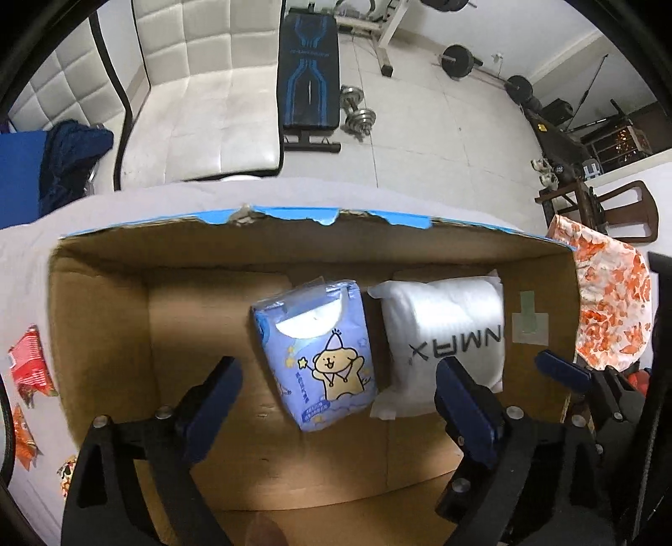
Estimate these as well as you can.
The Euclidean distance from the cartoon bear at (339, 364) to the light blue tissue pack at (311, 329) measures 33 mm.
The light blue tissue pack measures 68 mm across.
In camera coordinates, the cardboard box has a depth of 162 mm.
